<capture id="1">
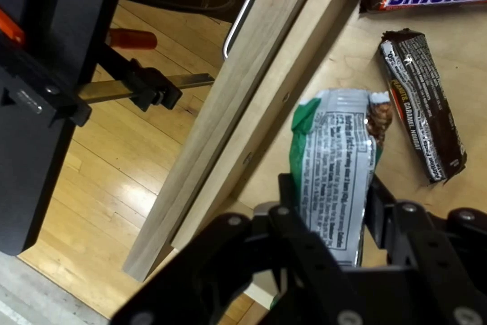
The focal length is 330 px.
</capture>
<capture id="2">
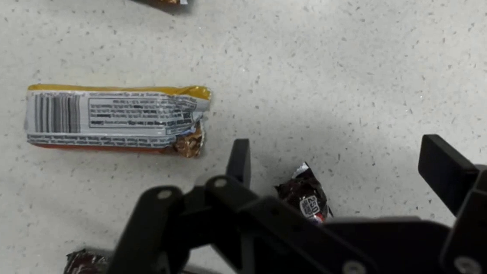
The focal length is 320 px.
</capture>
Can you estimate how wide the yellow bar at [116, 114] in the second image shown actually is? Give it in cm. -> 3.7 cm
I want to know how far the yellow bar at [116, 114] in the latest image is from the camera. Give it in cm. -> 19.5 cm
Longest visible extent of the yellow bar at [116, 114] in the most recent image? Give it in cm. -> 10.8 cm
